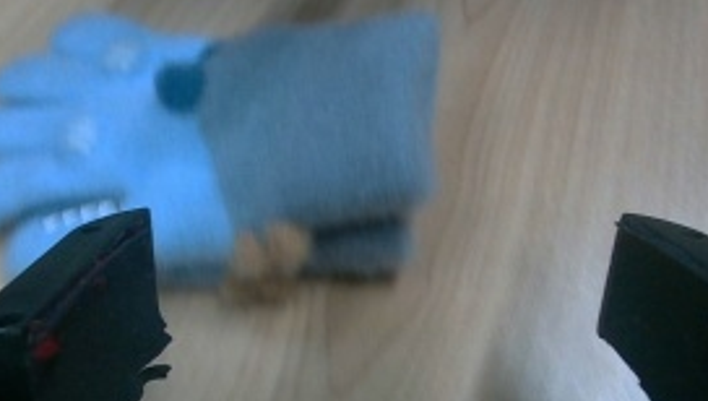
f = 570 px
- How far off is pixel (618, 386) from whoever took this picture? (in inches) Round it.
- 5 inches
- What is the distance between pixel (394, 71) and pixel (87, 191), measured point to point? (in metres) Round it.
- 0.08 metres
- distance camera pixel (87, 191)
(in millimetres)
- 140 millimetres
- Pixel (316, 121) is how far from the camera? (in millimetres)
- 128 millimetres
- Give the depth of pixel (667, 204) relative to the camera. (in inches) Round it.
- 6 inches
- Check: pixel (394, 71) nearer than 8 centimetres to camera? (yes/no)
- No
